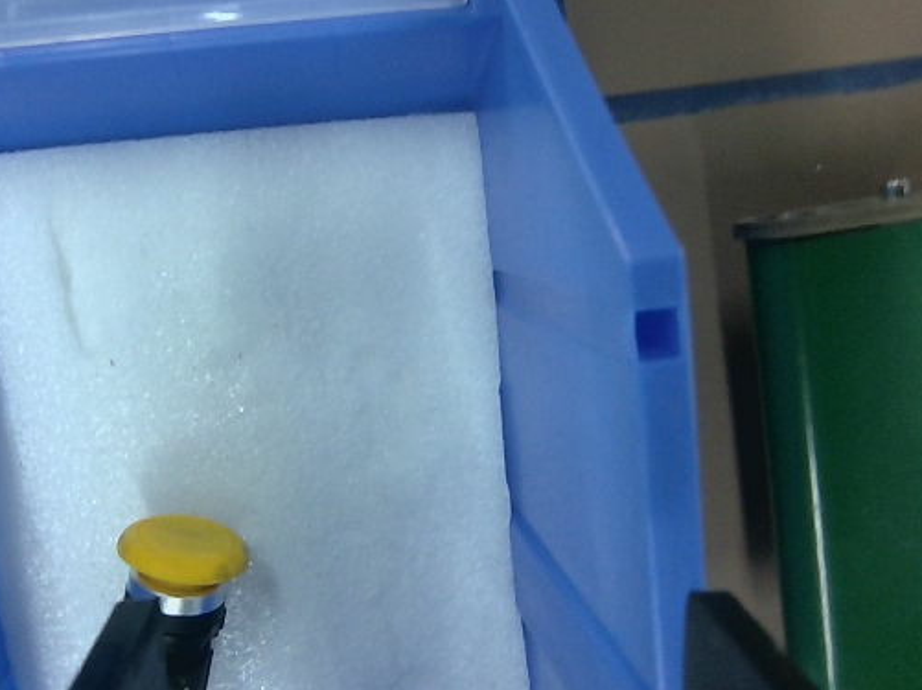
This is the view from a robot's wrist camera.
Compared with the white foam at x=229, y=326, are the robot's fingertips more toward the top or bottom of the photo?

The robot's fingertips are nearer the bottom of the photo than the white foam at x=229, y=326.

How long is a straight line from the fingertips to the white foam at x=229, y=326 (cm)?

I estimate 13.0 cm.

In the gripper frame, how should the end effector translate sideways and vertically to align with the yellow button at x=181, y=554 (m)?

Go 0.062 m left and 0.022 m down.

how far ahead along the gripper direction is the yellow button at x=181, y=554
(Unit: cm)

8.2 cm more.

